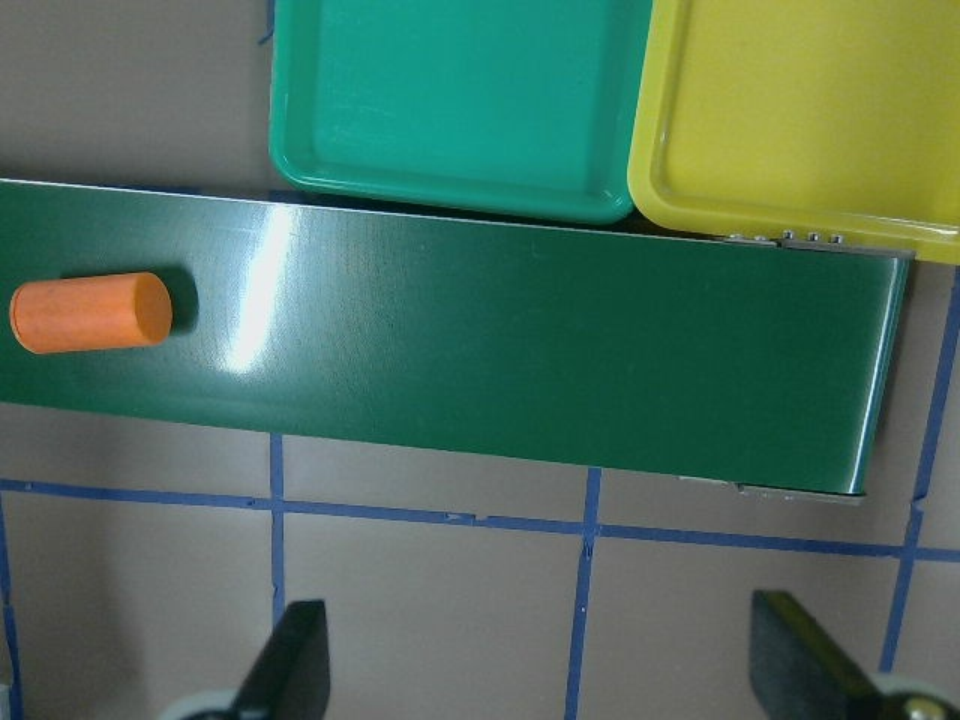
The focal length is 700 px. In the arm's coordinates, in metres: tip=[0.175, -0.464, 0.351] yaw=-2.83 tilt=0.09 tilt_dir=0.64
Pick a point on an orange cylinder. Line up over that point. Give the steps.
Orange cylinder: pixel (108, 311)
Spot straight below the gripper: (539, 388)
Error right in the picture ≈ -0.261 m
Error up in the picture ≈ 0.058 m
Picture right, in the arm's axes = (cos(yaw), sin(yaw)) = (cos(-2.83), sin(-2.83)) = (-0.952, -0.307)
Picture up, in the arm's axes = (-sin(yaw), cos(yaw)) = (0.307, -0.952)
Move = error right × picture right + error up × picture up = -0.261 × (-0.952, -0.307) + 0.058 × (0.307, -0.952) = (0.266, 0.025) m
Goal = tip + move = (0.175, -0.464) + (0.266, 0.025) = (0.441, -0.439) m
Distance to move = √(0.266² + 0.025²) = 0.267 m
Lined up before the move (within 0.02 m)? 0.267 ≥ 0.02, so no
